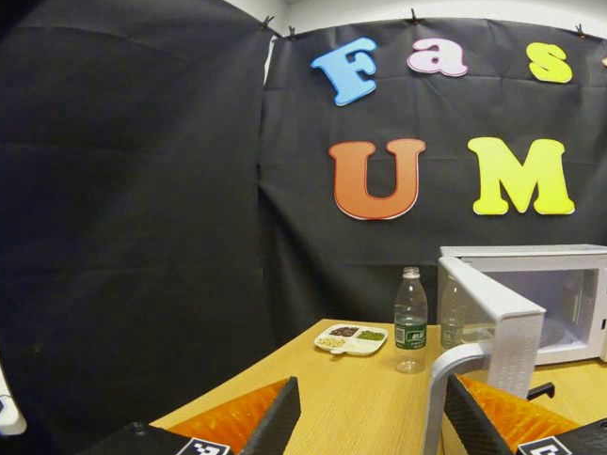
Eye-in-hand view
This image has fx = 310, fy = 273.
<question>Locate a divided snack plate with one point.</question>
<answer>column 351, row 338</answer>
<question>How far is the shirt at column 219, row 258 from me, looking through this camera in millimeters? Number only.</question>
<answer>Shirt not found</answer>
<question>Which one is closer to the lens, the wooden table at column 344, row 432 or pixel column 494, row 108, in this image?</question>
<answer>wooden table at column 344, row 432</answer>
